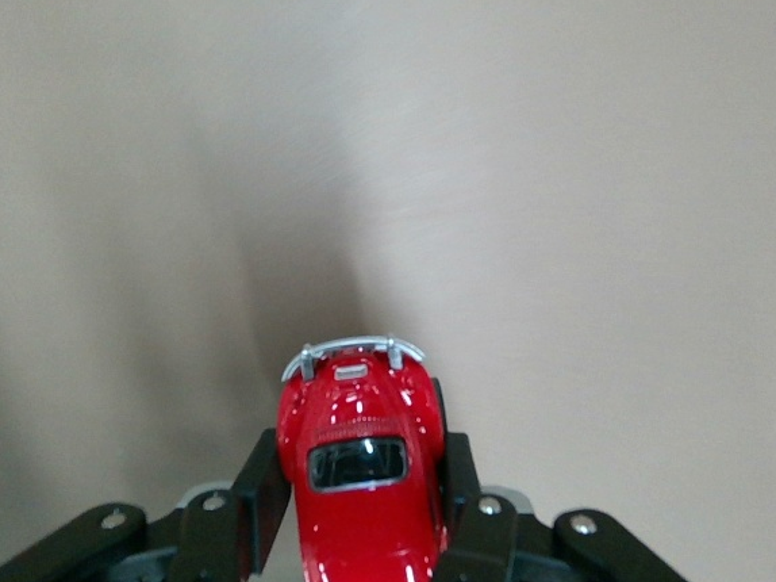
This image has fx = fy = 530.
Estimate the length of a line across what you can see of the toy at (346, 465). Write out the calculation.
Real size: about 4.2 cm
Edges: (282, 467), (436, 464)
Size in the image = sqrt((436 - 282)^2 + (467 - 464)^2) = 154 px
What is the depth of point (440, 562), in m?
0.091
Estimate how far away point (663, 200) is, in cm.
24.2
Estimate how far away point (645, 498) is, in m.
0.259
